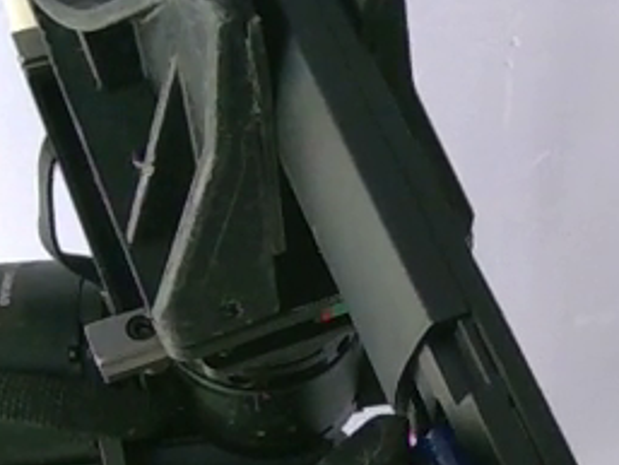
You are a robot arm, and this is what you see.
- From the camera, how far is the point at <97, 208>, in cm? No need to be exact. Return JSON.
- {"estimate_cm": 24}
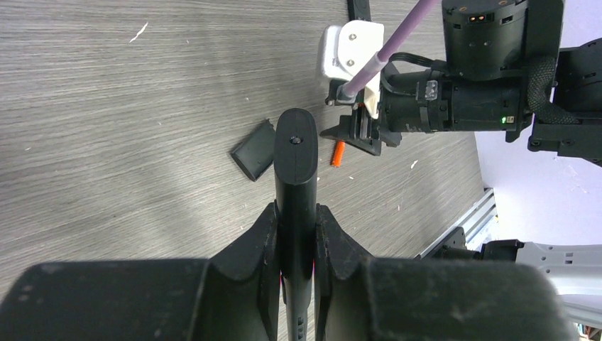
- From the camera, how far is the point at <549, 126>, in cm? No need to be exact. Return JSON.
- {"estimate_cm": 22}
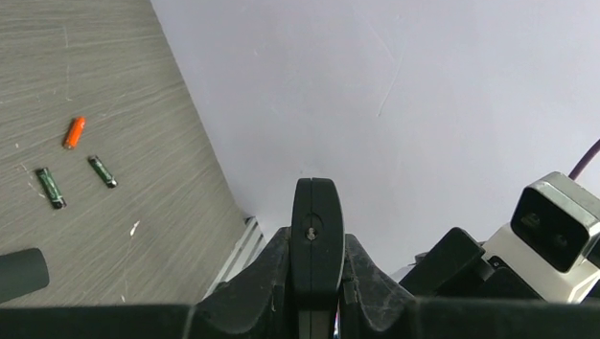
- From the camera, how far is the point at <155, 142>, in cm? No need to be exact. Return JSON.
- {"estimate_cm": 62}
